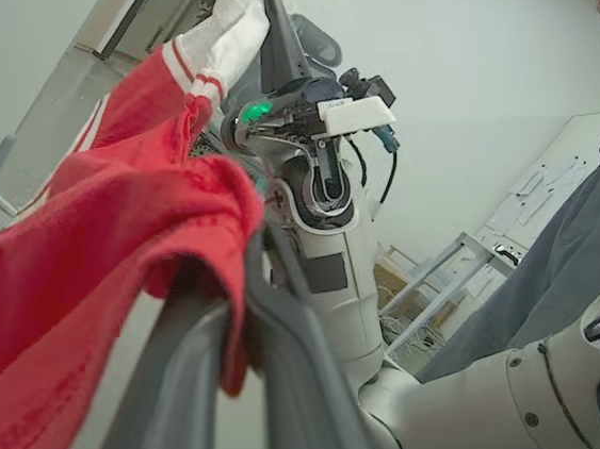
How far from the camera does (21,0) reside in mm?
939

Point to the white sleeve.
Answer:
(232, 35)

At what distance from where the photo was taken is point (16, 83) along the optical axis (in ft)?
3.539

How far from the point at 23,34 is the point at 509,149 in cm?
292.2

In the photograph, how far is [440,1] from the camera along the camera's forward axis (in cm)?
320.2

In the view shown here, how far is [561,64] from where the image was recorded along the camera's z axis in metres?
3.254

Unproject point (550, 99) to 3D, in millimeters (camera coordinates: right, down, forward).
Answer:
(1468, -749, 3260)

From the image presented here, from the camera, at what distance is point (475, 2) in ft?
10.491

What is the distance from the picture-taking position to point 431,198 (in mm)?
3374

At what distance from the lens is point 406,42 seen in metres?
3.255

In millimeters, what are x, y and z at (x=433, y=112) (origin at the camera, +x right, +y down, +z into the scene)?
(809, -701, 3319)

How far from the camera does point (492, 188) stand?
3.345 m
